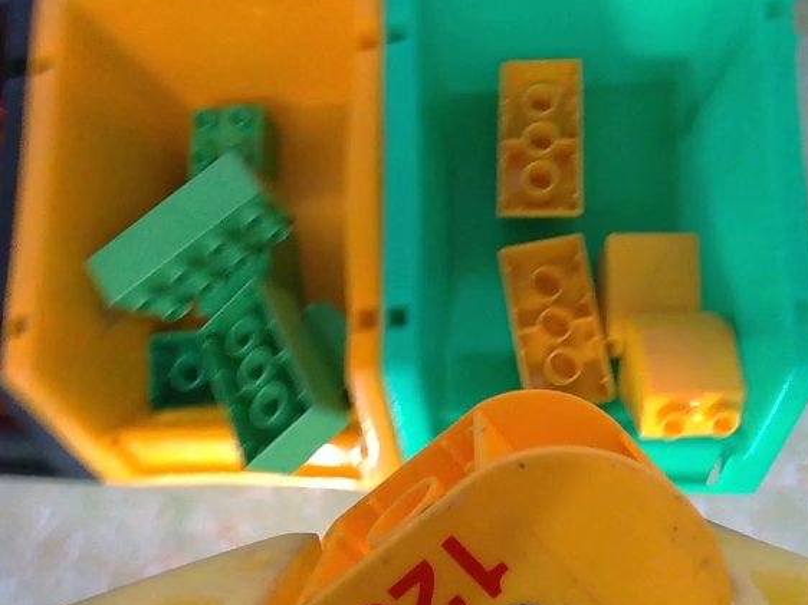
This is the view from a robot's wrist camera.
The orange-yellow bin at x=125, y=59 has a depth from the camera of 21.4 cm.
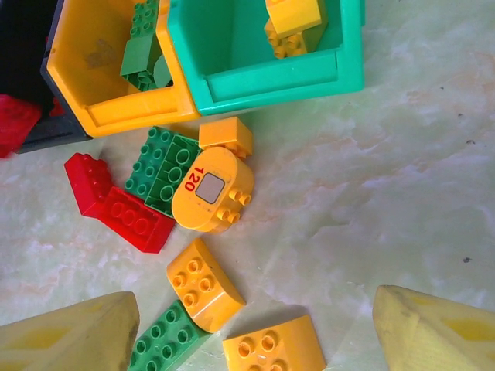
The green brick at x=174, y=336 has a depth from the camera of 20.7 cm.
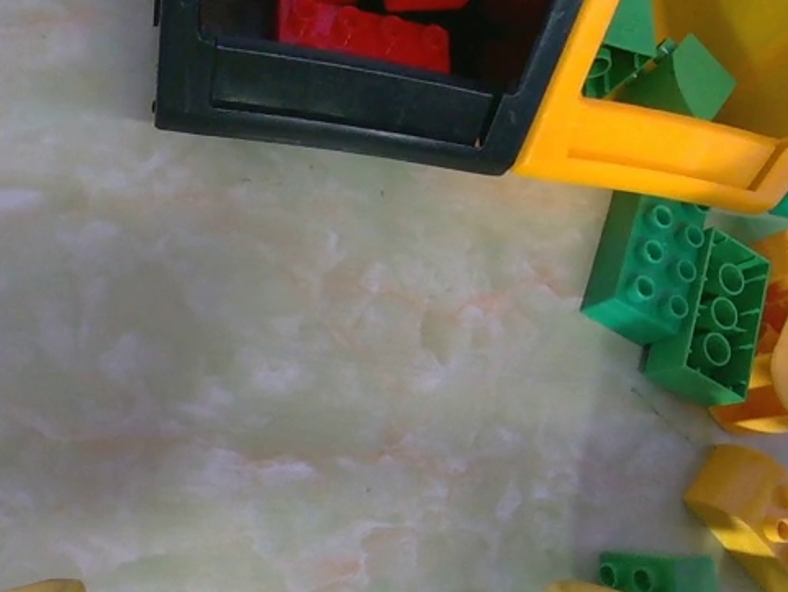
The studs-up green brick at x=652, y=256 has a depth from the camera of 24.6 cm.
